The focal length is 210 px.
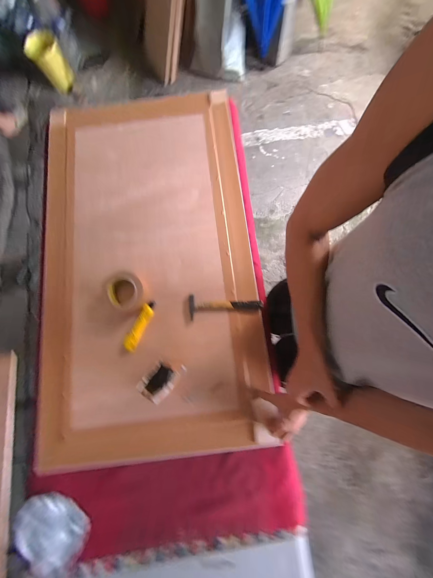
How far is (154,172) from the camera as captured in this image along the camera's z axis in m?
0.672

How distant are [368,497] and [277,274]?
4.630 ft

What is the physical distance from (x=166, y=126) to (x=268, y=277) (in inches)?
39.23

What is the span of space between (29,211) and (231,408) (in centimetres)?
209.3

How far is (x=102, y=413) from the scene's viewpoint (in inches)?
21.17

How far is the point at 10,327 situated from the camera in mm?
1516

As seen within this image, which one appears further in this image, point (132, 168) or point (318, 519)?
point (318, 519)

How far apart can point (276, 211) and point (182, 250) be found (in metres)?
1.103

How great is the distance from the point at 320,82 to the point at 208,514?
2.697 metres

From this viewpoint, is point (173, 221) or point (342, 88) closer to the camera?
point (173, 221)

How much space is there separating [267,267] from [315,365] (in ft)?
3.547

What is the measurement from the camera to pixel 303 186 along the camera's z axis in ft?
4.937

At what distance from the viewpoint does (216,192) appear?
67.3cm

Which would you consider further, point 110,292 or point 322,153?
point 322,153

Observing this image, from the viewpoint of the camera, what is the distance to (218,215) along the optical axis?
645mm

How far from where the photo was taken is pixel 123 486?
21.73 inches

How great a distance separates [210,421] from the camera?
0.537 meters

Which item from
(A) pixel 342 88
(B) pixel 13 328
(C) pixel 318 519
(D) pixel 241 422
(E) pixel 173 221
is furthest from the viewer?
(A) pixel 342 88

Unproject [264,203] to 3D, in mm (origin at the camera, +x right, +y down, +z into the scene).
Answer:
(345, -617, 1491)

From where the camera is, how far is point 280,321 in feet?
2.383

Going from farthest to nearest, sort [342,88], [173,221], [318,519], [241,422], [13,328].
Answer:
[342,88] → [13,328] → [318,519] → [173,221] → [241,422]

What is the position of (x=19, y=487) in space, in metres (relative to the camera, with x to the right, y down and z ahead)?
(-0.518, 0.522, 0.545)

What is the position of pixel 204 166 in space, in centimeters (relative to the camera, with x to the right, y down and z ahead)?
(-4.1, -40.8, 69.0)
